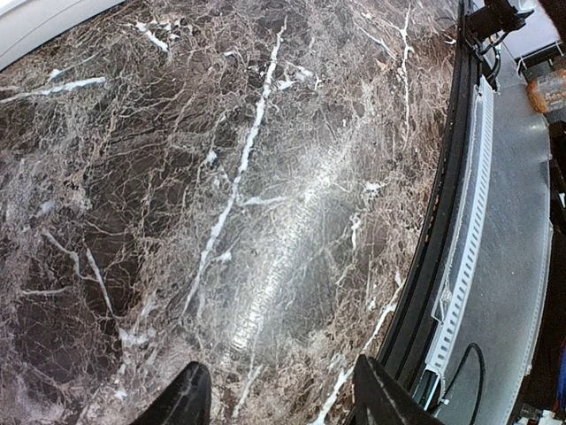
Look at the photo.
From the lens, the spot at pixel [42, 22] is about 0.148m away.
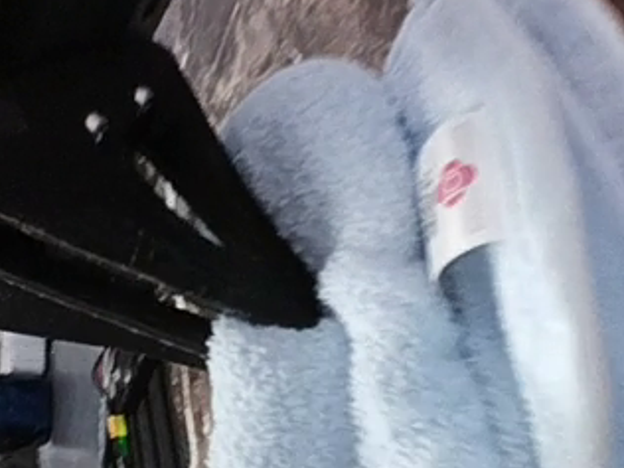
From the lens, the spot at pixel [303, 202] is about 0.145m away.
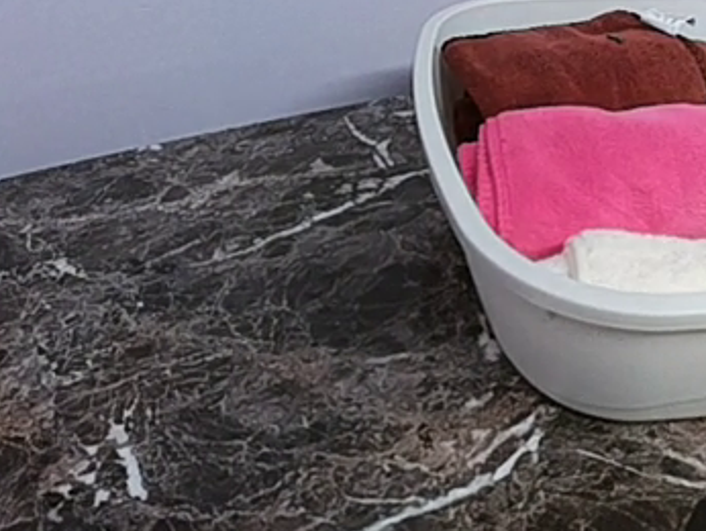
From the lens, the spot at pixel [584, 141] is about 0.261m away.
